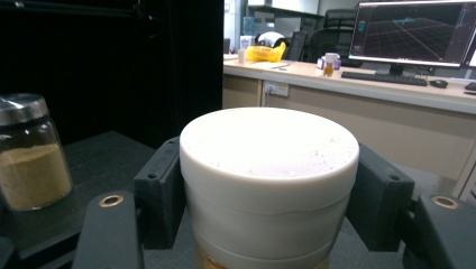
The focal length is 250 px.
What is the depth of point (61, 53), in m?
1.05
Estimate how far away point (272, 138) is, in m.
0.08
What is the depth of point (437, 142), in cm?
112.9
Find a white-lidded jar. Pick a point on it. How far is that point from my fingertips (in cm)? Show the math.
Where the fingertips would meet: at (256, 148), depth ≈ 11.2 cm
White-lidded jar: at (268, 179), depth ≈ 5.8 cm
Ahead = object depth - fingertip depth = 5.8 - 11.2 = -5.4 cm
Right of the fingertips ≈ -0.1 cm
Down from the fingertips ≈ 0.4 cm
Distance = √(ahead² + right² + down²) = √((-5.4)² + (-0.1)² + 0.4²) = 5.4 cm
